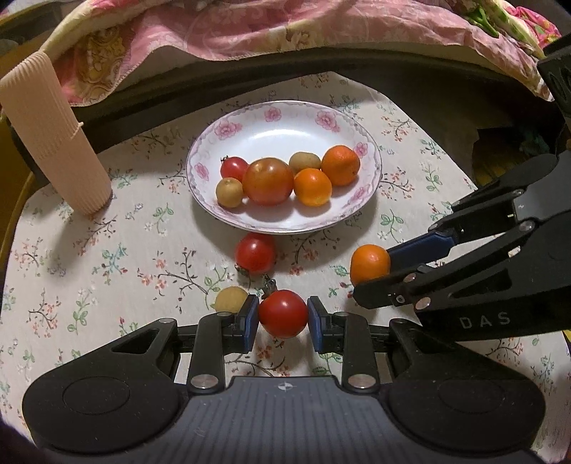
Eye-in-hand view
**Question:** How far do you reckon the surface at (186, 22) is from the surface at (342, 127)? Measure in cm.
**Answer:** Close to 21.8 centimeters.

**Question:** how far the surface at (514, 243) from the surface at (122, 102)
Measure in cm.
**Answer:** Somewhere around 38.4 centimeters.

**Question:** How far does the camera sit from the surface at (122, 102)? Measure in cm.
**Answer:** I'd estimate 25.4 centimeters.

**Question:** need distance the surface at (287, 374) to the surface at (229, 172)
Measure in cm.
**Answer:** approx 17.5 centimeters

